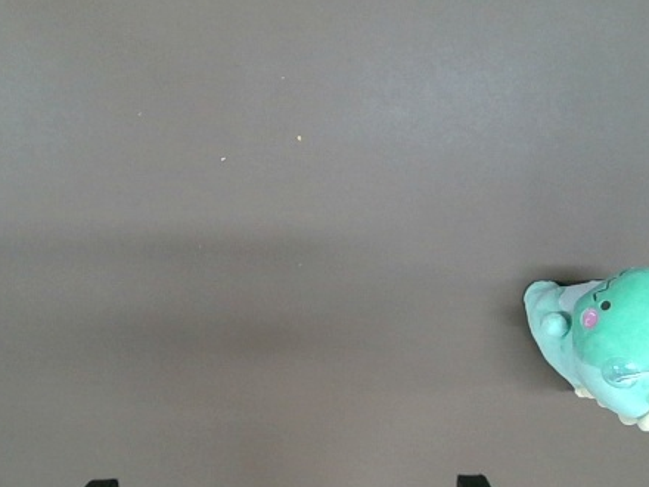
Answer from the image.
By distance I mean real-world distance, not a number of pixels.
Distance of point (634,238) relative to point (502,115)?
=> 18.9 cm
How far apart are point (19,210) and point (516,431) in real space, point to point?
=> 60.4 cm
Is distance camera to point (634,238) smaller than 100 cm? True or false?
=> true
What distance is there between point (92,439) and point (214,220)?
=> 30.5 cm
